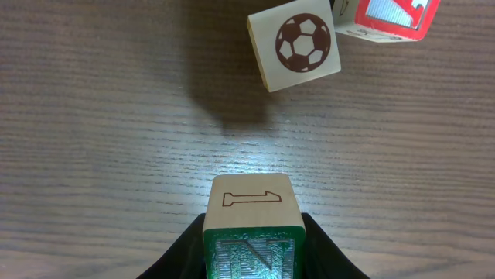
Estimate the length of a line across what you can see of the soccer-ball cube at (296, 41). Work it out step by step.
Physical size: about 3.1 cm
Opposite edges: (255, 54), (334, 31)
Size in the image = sqrt((334 - 255)^2 + (54 - 31)^2) = 82 px
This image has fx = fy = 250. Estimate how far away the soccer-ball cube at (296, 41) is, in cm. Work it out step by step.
Distance from the camera = focal length * physical size / size in the image = 250 * 3.1 / 82 = 9.5 cm
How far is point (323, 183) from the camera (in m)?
0.15
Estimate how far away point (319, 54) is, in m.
0.10
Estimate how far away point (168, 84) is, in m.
0.13
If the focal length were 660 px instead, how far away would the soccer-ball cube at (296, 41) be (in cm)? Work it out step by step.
Distance from the camera = focal length * physical size / size in the image = 660 * 3.1 / 82 = 25.0 cm
